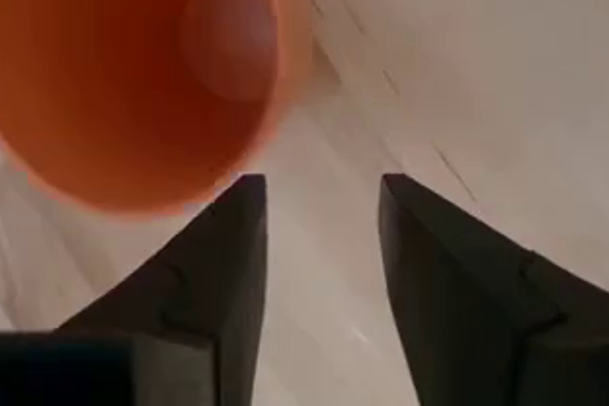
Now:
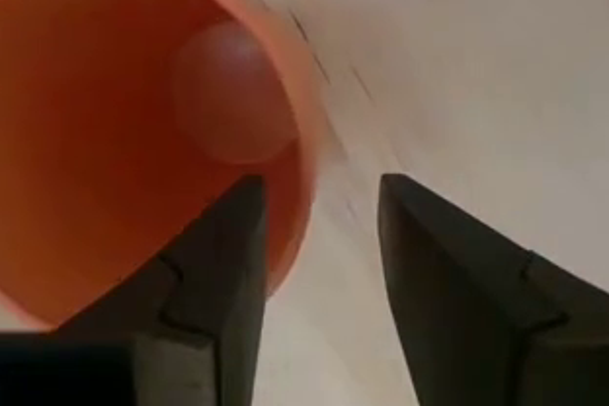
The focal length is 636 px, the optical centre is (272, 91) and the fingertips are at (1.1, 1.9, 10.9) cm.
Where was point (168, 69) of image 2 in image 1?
[180, 15]
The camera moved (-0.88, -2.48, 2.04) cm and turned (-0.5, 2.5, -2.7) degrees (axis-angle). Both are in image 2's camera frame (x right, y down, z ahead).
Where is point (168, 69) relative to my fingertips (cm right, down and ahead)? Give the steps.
Match in image 1: (180, 15)
Lens distortion: small
Without the rotation = (180, 15) rotated by (0.5, -2.5, 2.7) degrees = (155, 4)
Shift in y = 4 - 69 = -65 px
Pixels from centre = 4 - 91 = -87 px
Depth = (focal length × move down - pixels from centre × move ahead) / shift = (636 × (-2.48) - (-87) × 2.04) / (-65) = (-1577.28 - (-177.48)) / (-65) = -1399.8 / (-65) = 21.5 cm
Right of the camera = (x - centre x) × depth / focal length = (168 - 272) × 21.5 / 636 = -3.5 cm
Down from the camera = (y - centre y) × depth / focal length = (69 - 91) × 21.5 / 636 = -0.7 cm
From the fingertips = (right, down, depth) - fingertips = (-3.5, -0.7, 21.5) - (1.1, 1.9, 10.9) = (-4.6, -2.6, 10.6) cm
Would the fingertips close on that exact spot? no
